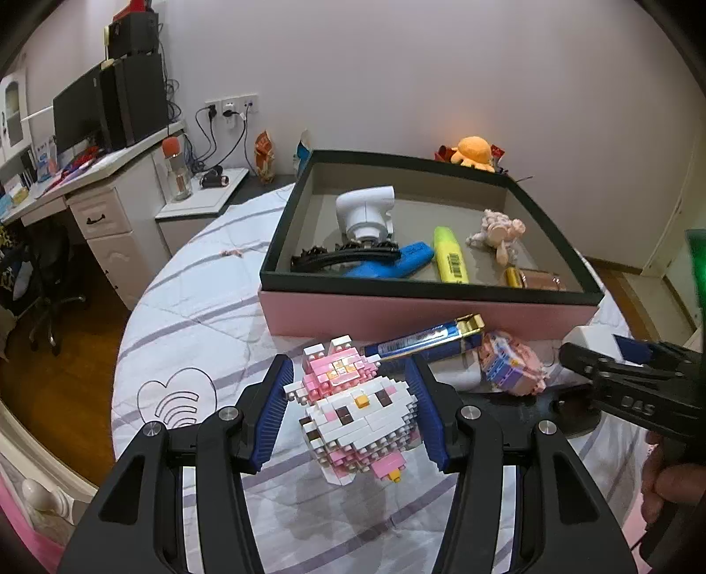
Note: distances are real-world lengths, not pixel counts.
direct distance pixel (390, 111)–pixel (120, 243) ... 1168 millimeters.
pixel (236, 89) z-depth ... 831 millimeters.
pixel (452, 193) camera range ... 333 millimeters.
